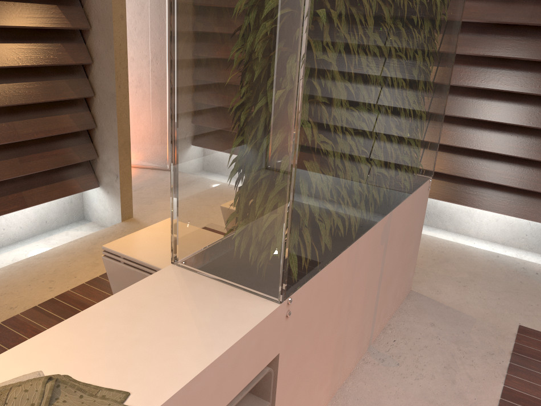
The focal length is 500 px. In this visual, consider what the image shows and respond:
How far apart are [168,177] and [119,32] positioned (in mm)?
1485

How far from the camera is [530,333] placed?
2.28 metres

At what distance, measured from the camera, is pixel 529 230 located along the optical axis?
10.9 feet

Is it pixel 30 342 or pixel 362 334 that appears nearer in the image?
pixel 30 342

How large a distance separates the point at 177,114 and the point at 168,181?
285cm

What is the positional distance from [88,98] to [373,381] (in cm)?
229

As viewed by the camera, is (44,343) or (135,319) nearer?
(44,343)

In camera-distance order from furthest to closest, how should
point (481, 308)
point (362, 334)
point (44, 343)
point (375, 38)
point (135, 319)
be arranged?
point (481, 308)
point (362, 334)
point (375, 38)
point (135, 319)
point (44, 343)

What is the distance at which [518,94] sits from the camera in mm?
3067

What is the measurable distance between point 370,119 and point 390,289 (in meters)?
0.97

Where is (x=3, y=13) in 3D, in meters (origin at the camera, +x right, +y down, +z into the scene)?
(-1.30, -0.92, 2.48)

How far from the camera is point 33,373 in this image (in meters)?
0.92

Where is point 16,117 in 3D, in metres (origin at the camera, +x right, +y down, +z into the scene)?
(-1.35, -0.45, 2.68)

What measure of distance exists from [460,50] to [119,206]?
232cm

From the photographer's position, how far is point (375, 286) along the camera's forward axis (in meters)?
1.96

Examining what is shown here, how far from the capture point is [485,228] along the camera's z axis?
346cm

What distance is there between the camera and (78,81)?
2945 mm

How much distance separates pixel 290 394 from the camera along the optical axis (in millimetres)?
1428

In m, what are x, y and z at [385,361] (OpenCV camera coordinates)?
(0.46, 0.64, 2.03)

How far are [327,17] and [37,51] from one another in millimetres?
2123

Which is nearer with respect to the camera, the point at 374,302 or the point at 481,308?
the point at 374,302

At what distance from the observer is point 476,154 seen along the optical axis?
327 cm

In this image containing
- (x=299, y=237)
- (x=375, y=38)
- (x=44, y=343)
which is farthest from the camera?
(x=375, y=38)
